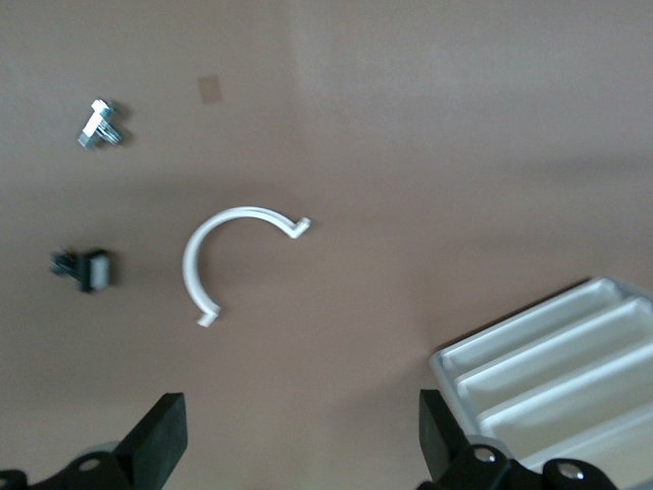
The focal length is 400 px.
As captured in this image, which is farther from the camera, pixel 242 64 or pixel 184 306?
pixel 184 306

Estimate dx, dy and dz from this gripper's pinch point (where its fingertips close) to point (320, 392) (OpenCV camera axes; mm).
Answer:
(-3, 154, 431)

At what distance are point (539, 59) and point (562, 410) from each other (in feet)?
1.359

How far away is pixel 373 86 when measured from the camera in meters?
0.474

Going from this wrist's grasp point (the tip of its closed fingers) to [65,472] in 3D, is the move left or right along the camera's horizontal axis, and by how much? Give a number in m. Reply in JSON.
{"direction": "left", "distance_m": 0.058}

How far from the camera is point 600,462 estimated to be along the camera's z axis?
384 millimetres

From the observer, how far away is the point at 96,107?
45.3cm

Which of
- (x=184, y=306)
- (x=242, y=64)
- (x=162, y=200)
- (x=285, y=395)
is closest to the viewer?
(x=242, y=64)

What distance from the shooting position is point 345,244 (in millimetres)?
530

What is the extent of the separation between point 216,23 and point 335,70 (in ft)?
0.467

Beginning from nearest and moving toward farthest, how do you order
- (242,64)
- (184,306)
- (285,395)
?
(242,64) < (184,306) < (285,395)

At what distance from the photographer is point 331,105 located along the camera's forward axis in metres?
0.477

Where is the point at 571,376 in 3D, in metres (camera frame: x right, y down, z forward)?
(0.271, 0.142, 0.438)

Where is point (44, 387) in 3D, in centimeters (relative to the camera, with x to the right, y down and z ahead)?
(-40.7, 19.7, 55.9)

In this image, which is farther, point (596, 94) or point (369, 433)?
point (369, 433)

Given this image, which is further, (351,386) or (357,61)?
(351,386)

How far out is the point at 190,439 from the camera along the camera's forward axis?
60.4cm

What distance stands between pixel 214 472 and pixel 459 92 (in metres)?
0.663

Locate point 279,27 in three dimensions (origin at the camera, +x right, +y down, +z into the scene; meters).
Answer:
(-0.058, -0.253, 0.447)

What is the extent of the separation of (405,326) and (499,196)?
221 mm

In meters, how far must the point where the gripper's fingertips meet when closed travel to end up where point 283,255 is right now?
0.371

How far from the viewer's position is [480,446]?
109mm

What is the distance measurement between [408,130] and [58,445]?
2.227ft

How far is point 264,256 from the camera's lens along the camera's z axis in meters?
0.527

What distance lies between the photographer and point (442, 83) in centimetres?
47.9

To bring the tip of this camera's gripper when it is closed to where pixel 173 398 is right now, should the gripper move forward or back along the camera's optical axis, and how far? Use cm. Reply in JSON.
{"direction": "back", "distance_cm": 2.1}

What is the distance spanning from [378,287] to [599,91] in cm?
37.6
